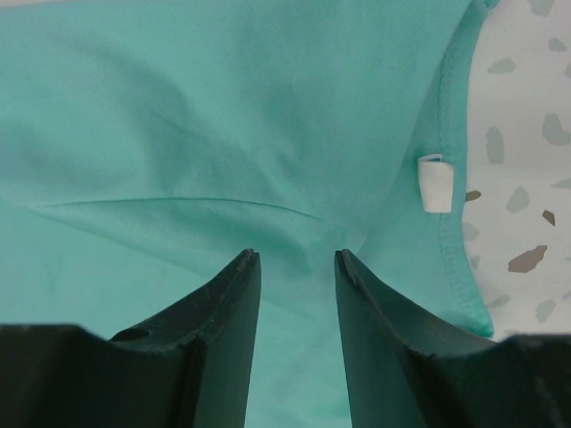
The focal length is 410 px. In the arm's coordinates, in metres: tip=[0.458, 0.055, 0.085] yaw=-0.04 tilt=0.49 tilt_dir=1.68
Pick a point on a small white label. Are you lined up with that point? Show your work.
Small white label: pixel (436, 174)
Going straight down, the gripper lands at: (307, 193)
Error right in the image ≈ 0.064 m
Error up in the image ≈ 0.012 m
Image right, in the arm's axes = (cos(yaw), sin(yaw)) = (cos(-0.04), sin(-0.04)) = (0.999, -0.040)
Image up, in the arm's axes = (-sin(yaw), cos(yaw)) = (0.040, 0.999)
Move = error right · image right + error up · image up = 0.064 · (0.999, -0.040) + 0.012 · (0.040, 0.999) = (0.064, 0.009) m
Goal = tip + move = (0.458, 0.055) + (0.064, 0.009) = (0.522, 0.064) m
Length of the move = √(0.064² + 0.009²) = 0.065 m
Lined up (within 0.02 m)? 0.065 ≥ 0.02, so no
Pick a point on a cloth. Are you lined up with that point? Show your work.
Cloth: pixel (147, 137)
Going straight down, the gripper lands at: (307, 193)
Error right in the image ≈ -0.079 m
Error up in the image ≈ 0.028 m
Image right, in the arm's axes = (cos(yaw), sin(yaw)) = (cos(-0.04), sin(-0.04)) = (0.999, -0.040)
Image up, in the arm's axes = (-sin(yaw), cos(yaw)) = (0.040, 0.999)
Move = error right · image right + error up · image up = -0.079 · (0.999, -0.040) + 0.028 · (0.040, 0.999) = (-0.078, 0.031) m
Goal = tip + move = (0.458, 0.055) + (-0.078, 0.031) = (0.380, 0.086) m
Length of the move = √((-0.078)² + 0.031²) = 0.084 m
Lined up (within 0.02 m)? 0.084 ≥ 0.02, so no
